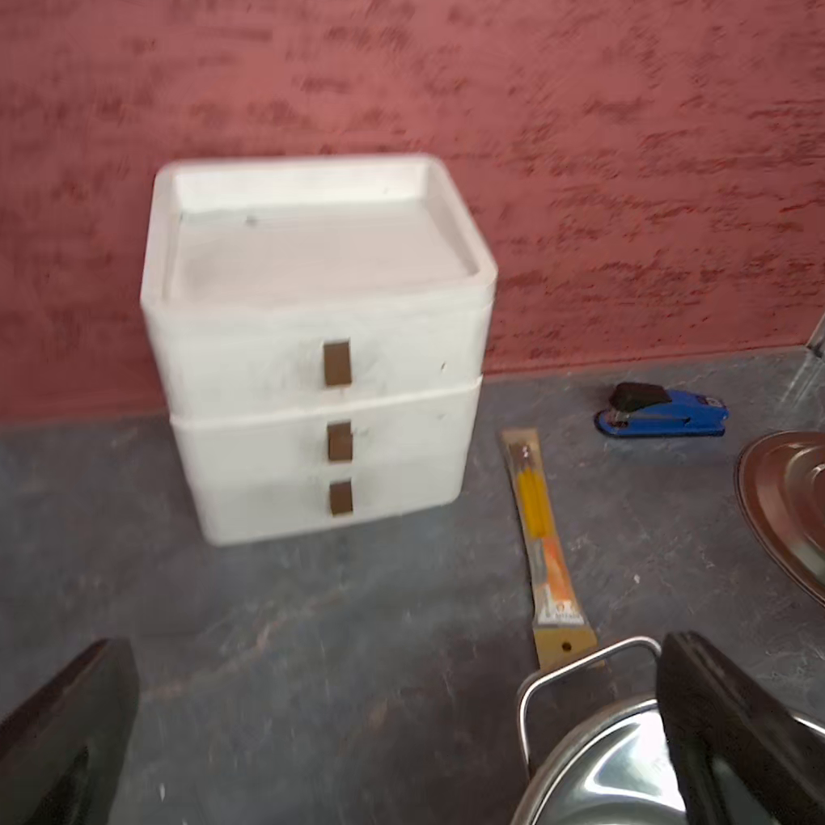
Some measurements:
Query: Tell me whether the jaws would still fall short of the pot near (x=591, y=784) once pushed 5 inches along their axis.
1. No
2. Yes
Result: 1. No
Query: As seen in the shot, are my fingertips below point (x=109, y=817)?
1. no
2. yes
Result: 1. no
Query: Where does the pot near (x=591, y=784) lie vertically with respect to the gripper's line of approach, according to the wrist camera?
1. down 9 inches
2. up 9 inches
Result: 1. down 9 inches
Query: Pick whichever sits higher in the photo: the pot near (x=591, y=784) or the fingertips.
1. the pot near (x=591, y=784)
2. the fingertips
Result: 2. the fingertips
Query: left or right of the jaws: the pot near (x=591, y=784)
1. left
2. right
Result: 2. right
